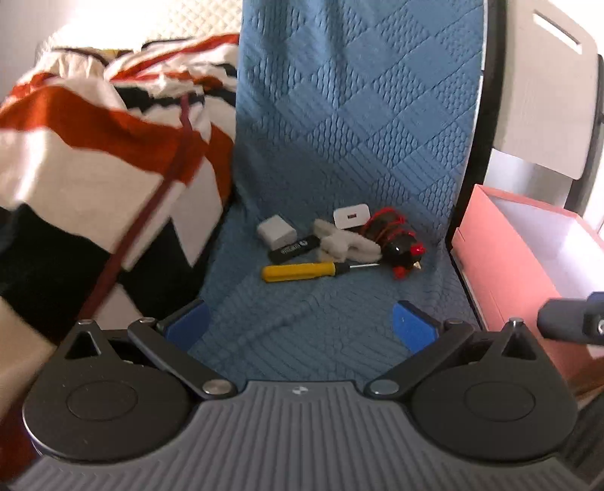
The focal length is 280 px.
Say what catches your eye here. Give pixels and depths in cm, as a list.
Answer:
- yellow-handled screwdriver (298,270): 38.0 cm
- black stick (293,249): 42.0 cm
- blue quilted cover (302,317): 33.2 cm
- pink box (502,249): 32.1 cm

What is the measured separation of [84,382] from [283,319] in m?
0.285

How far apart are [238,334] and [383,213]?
10.82 inches

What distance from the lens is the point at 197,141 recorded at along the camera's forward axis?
319mm

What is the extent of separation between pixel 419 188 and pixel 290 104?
0.789 feet

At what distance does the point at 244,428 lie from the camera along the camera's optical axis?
1.86 inches

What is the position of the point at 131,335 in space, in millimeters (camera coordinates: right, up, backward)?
(-57, -32, -78)

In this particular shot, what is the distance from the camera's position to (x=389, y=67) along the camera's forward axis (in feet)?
1.127

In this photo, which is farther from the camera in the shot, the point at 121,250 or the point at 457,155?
the point at 457,155

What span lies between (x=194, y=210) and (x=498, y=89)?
1.629 ft

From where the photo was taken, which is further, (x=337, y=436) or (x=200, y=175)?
(x=200, y=175)

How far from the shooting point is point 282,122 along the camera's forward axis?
39.2cm

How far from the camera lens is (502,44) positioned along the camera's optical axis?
29.0 centimetres

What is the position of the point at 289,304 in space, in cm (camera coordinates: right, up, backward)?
(-1.5, -8.1, -34.7)

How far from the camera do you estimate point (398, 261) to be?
0.394 m

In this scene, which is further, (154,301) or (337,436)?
(154,301)

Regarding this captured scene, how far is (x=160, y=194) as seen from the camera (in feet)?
0.830

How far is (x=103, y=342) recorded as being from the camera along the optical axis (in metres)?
0.070
